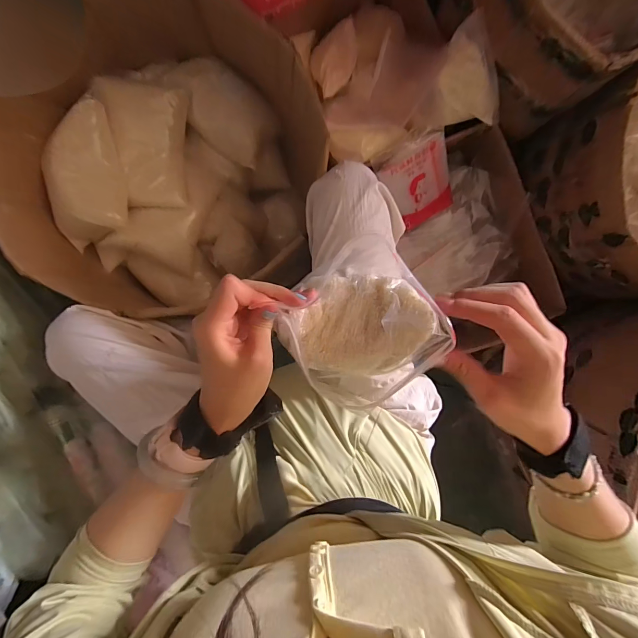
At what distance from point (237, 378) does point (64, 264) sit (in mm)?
631

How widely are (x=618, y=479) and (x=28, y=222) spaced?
112.6cm

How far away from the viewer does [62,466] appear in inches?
23.97

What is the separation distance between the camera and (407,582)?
8.60 inches

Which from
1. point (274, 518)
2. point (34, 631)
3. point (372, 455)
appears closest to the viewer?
point (34, 631)

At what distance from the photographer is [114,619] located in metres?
0.271

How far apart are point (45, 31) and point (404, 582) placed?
5.653ft

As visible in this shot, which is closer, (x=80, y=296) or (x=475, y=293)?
(x=475, y=293)

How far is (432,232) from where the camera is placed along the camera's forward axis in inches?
33.01

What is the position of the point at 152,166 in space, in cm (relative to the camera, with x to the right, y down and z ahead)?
(-35.8, -32.9, 73.1)

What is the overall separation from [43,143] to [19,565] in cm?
71.8

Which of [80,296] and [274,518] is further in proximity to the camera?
[80,296]

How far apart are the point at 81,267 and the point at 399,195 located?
0.695m

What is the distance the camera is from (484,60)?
628 millimetres

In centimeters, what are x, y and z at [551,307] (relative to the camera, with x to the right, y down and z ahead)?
(54.5, -2.7, 79.5)

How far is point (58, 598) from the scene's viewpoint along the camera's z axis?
0.267 m

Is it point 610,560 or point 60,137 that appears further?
point 60,137

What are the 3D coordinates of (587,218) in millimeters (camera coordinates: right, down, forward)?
(499, -188, 632)

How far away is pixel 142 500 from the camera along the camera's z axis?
283 mm

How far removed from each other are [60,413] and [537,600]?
29.74 inches

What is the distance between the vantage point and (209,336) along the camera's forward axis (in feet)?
0.821

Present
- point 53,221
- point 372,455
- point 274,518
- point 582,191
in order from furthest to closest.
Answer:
point 53,221
point 582,191
point 372,455
point 274,518

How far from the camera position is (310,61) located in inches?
31.77
